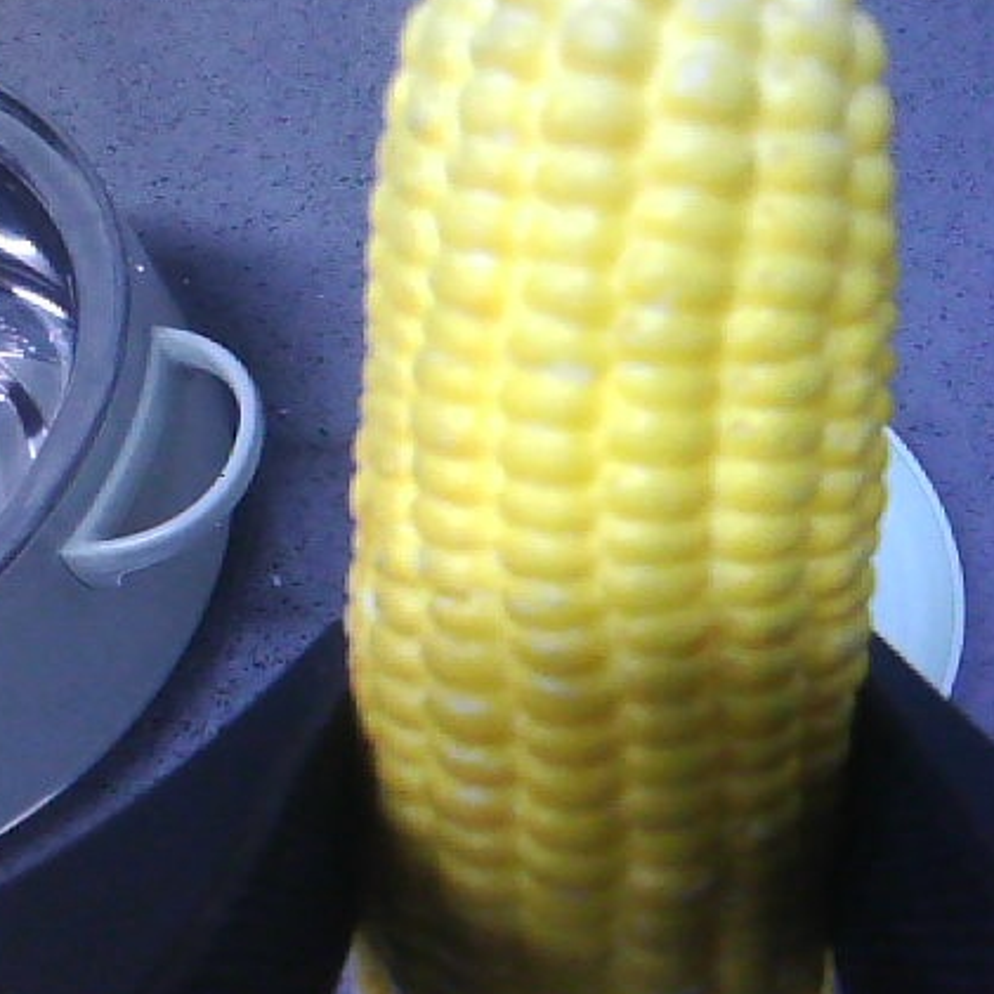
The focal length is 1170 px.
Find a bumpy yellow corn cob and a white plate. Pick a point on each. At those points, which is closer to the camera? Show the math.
Bumpy yellow corn cob: pixel (631, 308), depth ≈ 8.3 cm
White plate: pixel (919, 572), depth ≈ 40.8 cm
Compare the depths: 8.3 < 40.8
Closer: bumpy yellow corn cob
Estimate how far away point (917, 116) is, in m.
0.548
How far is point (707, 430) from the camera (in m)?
0.085
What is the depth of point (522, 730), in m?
0.088
